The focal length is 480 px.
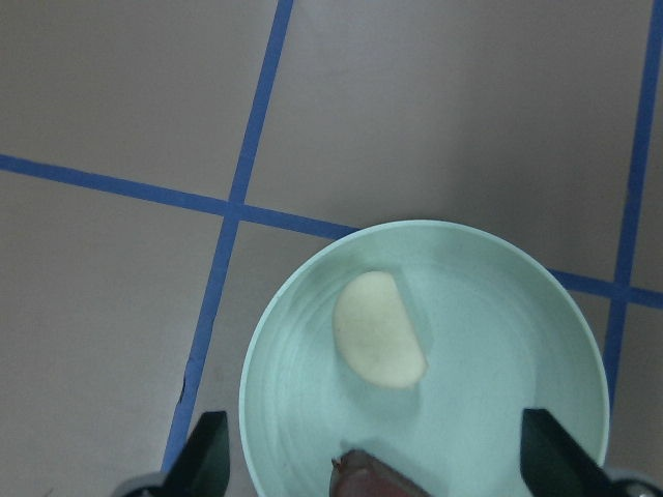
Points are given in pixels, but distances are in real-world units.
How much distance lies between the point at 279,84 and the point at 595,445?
0.28 meters

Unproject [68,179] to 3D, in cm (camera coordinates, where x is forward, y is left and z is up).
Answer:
(29.9, 16.7, 4.3)

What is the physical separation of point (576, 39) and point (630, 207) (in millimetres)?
113

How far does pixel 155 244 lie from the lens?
294 mm

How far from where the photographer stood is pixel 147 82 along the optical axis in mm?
306

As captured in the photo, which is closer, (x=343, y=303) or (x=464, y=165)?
(x=343, y=303)

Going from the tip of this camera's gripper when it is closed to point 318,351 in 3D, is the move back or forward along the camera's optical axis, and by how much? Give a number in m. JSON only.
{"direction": "forward", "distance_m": 0.122}

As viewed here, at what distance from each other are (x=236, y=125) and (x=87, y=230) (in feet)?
0.37

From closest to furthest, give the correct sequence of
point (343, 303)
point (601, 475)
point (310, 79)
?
1. point (601, 475)
2. point (343, 303)
3. point (310, 79)

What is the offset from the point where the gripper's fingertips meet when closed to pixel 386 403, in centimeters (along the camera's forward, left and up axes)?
(12.0, -1.8, -3.3)

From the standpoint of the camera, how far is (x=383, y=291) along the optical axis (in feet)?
0.83

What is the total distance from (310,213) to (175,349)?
0.377 ft

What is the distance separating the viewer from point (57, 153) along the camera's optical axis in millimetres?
301

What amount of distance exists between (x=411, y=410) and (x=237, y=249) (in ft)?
0.46

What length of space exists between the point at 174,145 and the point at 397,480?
0.23 m

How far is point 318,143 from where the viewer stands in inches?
11.84

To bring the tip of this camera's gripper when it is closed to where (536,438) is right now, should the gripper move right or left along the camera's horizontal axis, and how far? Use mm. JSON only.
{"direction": "right", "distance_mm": 44}

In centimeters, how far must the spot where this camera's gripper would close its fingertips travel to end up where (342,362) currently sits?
12.3

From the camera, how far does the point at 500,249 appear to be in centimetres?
26.7

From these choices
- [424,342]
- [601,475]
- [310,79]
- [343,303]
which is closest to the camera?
[601,475]

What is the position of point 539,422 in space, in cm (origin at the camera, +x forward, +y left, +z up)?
(13.4, -5.7, -4.9)

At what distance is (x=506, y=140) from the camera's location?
11.83 inches

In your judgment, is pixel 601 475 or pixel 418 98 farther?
pixel 418 98

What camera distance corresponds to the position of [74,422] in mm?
282

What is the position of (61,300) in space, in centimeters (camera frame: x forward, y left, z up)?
(29.0, 16.7, -3.2)

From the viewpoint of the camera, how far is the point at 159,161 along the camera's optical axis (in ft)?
0.98

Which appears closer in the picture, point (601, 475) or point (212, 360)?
point (601, 475)
